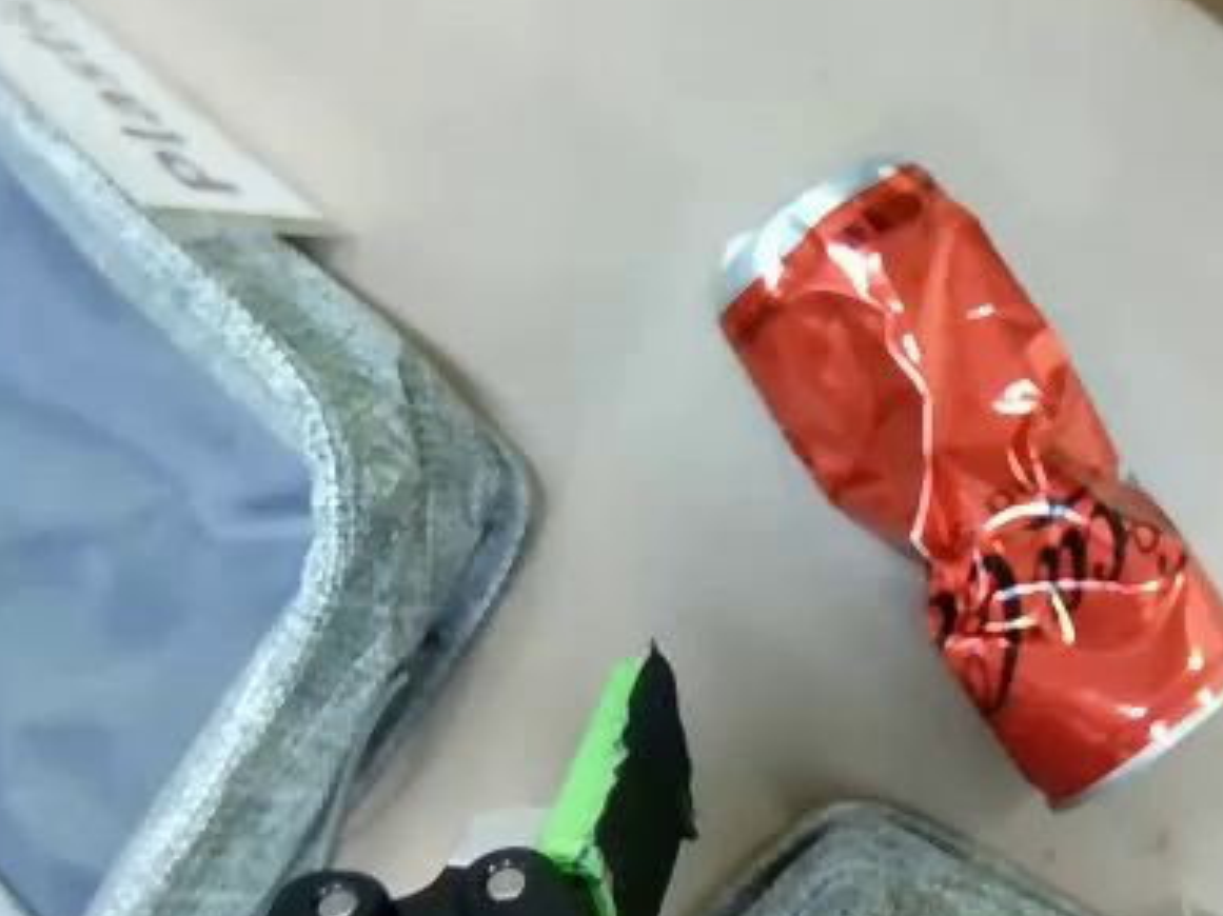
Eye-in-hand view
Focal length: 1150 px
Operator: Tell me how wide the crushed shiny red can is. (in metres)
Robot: 0.05 metres.
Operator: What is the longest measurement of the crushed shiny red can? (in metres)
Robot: 0.12 metres.
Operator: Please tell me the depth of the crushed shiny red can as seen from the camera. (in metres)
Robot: 0.20 metres.
